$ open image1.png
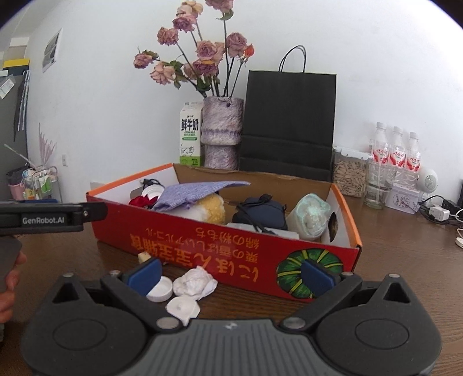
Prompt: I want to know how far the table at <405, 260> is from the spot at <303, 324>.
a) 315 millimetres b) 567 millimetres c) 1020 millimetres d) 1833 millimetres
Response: a)

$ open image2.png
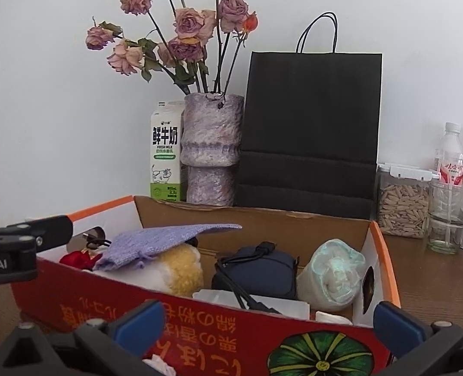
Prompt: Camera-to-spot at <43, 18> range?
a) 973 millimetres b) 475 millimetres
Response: a)

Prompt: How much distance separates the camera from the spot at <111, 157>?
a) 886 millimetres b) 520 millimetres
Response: a)

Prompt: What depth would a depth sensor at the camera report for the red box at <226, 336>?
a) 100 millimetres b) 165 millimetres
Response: b)

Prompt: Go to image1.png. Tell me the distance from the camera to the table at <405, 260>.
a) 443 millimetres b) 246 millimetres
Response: b)

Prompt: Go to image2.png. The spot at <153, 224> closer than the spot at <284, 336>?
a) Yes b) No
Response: b)

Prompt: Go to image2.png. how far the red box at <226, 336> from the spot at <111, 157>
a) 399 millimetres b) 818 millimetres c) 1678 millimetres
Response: b)

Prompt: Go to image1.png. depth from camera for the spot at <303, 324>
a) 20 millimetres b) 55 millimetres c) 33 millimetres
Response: b)

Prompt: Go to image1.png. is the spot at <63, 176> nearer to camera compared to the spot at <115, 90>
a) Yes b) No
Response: b)

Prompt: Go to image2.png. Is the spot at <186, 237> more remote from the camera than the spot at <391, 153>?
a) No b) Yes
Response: a)

